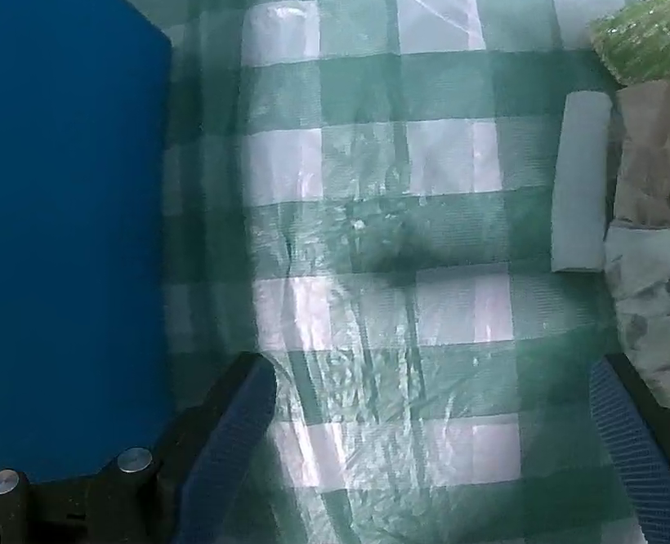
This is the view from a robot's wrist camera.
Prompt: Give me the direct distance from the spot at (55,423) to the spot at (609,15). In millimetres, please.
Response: Straight line: 258 millimetres.

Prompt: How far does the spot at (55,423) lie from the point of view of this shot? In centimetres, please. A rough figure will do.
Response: I'd estimate 13 centimetres.

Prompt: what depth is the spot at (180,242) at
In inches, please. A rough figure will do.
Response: It's roughly 8 inches from the lens.

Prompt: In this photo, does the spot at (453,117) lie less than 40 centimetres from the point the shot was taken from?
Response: yes

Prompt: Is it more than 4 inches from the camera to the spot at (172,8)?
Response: yes

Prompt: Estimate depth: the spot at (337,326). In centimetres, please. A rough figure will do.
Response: The depth is 19 centimetres.

